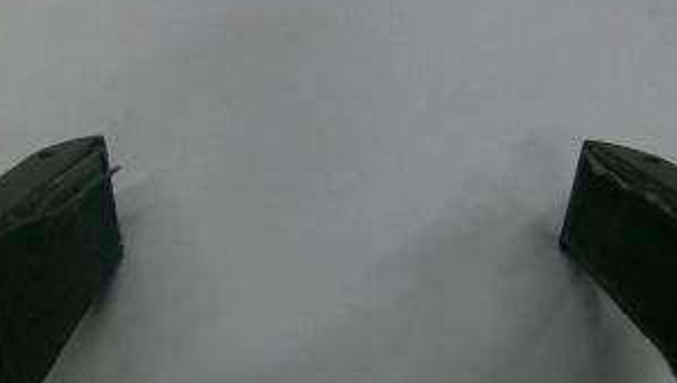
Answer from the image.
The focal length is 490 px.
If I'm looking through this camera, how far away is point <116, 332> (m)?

0.095 meters.

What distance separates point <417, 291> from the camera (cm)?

10.3 centimeters.

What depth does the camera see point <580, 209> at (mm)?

91 millimeters.

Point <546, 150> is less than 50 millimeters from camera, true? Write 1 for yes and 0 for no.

0

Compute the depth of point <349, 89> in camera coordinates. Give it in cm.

11.7 centimeters.

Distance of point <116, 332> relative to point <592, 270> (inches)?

3.5 inches.

